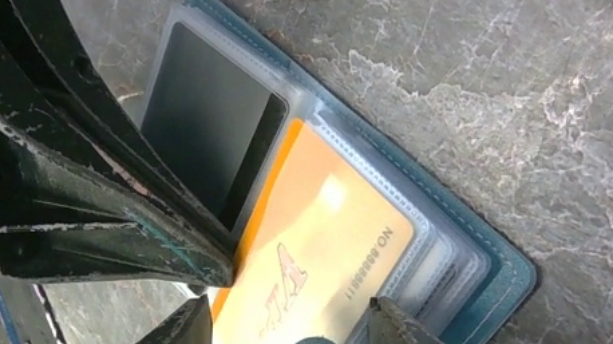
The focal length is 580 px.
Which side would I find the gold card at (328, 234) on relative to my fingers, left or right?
Right.
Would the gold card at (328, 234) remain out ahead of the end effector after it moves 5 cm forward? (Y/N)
N.
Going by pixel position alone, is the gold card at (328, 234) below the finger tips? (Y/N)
N.
